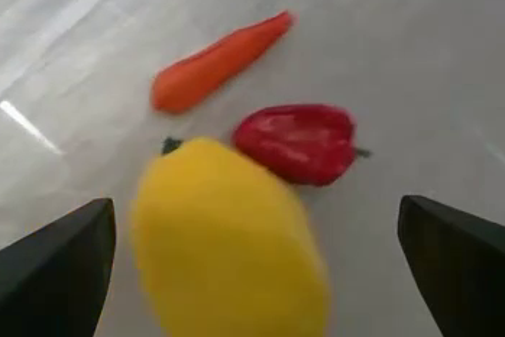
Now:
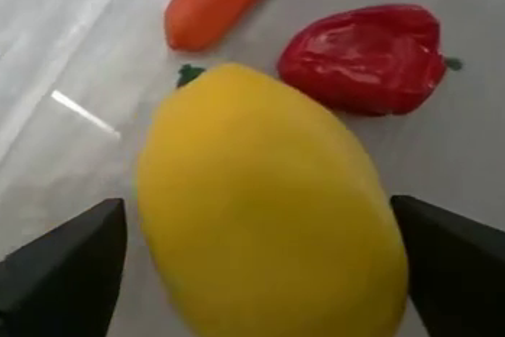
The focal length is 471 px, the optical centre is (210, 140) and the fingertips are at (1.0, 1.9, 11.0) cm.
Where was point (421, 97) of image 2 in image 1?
[335, 176]
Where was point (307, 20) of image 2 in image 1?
[259, 106]
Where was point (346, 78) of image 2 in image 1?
[283, 153]
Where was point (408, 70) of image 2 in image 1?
[328, 155]
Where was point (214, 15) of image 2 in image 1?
[191, 91]
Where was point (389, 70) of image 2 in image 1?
[315, 153]
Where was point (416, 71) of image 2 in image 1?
[333, 157]
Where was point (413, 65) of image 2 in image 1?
[331, 152]
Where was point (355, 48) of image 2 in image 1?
[291, 132]
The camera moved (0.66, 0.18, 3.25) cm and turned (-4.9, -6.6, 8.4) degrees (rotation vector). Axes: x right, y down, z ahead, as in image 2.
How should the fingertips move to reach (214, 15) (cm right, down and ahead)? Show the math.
Match in image 1: (191, 91)
Lens distortion: small
Without the rotation = (191, 91) rotated by (4.9, 6.6, -8.4) degrees = (235, 49)
Disparity in y = 49 - 15 = 34 px
Pixels from centre = 49 - 140 = -91 px
Depth = (focal length × move down - pixels from centre × move ahead) / disparity = (471 × 0.18 - (-91) × 3.25) / 34 = (84.78 - (-295.75)) / 34 = 380.53 / 34 = 11.2 cm
Right of the camera = (x - centre x) × depth / focal length = (214 - 210) × 11.2 / 471 = 0.1 cm
Down from the camera = (y - centre y) × depth / focal length = (15 - 140) × 11.2 / 471 = -3.0 cm
From the fingertips = (right, down, depth) - fingertips = (0.1, -3.0, 11.2) - (1.0, 1.9, 11.0) = (-0.9, -4.9, 0.2) cm
If I closed now, would that point be between the fingertips? no
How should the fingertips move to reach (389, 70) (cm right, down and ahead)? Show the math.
Match in image 1: (315, 153)
Lens distortion: small
Without the rotation = (315, 153) rotated by (4.9, 6.6, -8.4) degrees = (372, 92)
Disparity in y = 92 - 70 = 22 px
Pixels from centre = 92 - 140 = -48 px
Depth = (focal length × move down - pixels from centre × move ahead) / disparity = (471 × 0.18 - (-48) × 3.25) / 22 = (84.78 - (-156)) / 22 = 240.78 / 22 = 10.9 cm
Right of the camera = (x - centre x) × depth / focal length = (389 - 210) × 10.9 / 471 = 4.1 cm
Down from the camera = (y - centre y) × depth / focal length = (70 - 140) × 10.9 / 471 = -1.6 cm
From the fingertips = (right, down, depth) - fingertips = (4.1, -1.6, 10.9) - (1.0, 1.9, 11.0) = (3.1, -3.5, -0.1) cm
If I closed now, would that point be between the fingertips? no
